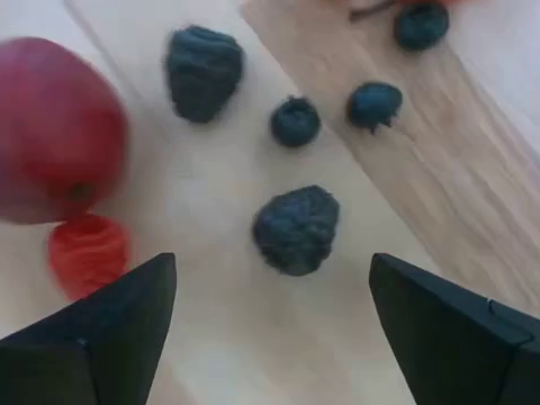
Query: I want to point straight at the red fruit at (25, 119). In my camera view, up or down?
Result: Up
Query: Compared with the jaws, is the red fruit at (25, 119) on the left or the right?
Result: Left
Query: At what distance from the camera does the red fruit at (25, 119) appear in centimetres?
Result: 7.8 cm
